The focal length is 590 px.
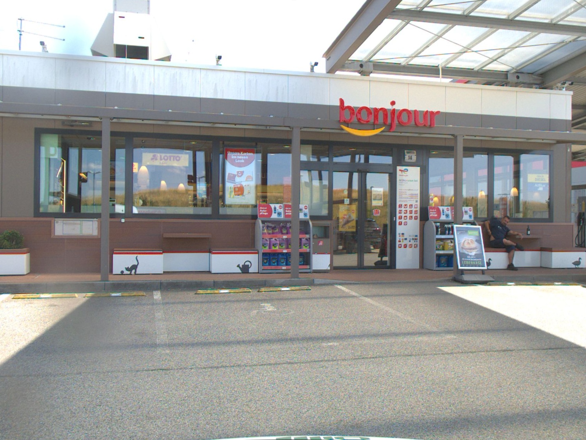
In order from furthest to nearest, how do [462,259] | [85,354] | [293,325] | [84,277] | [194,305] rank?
[462,259] → [84,277] → [194,305] → [293,325] → [85,354]

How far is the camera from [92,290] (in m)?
10.7

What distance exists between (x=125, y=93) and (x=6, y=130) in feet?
8.11

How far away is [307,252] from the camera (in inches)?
529

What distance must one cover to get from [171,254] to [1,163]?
3835 mm

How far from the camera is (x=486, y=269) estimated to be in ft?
45.8

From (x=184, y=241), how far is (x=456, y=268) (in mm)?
5947

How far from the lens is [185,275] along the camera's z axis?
12.1 m

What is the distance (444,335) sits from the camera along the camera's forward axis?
7.28 m

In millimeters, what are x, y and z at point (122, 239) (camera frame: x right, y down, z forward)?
(-3623, 386, 12538)

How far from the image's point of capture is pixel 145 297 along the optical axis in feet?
33.2

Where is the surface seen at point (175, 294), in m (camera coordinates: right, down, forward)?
(-2.07, 1.25, 10.42)

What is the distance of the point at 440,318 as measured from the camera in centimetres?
842

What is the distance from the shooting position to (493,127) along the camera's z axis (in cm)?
1488

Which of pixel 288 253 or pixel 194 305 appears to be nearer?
pixel 194 305

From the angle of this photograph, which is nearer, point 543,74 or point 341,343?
point 341,343

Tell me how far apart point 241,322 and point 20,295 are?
4218 millimetres

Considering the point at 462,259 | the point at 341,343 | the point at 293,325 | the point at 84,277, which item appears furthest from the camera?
the point at 462,259

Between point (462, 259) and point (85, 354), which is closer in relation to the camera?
point (85, 354)

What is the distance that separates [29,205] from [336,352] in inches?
328

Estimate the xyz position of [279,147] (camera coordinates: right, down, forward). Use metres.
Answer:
(-0.36, -1.89, 16.24)

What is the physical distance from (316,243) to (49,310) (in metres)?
6.03

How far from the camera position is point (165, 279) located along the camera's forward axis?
37.7ft
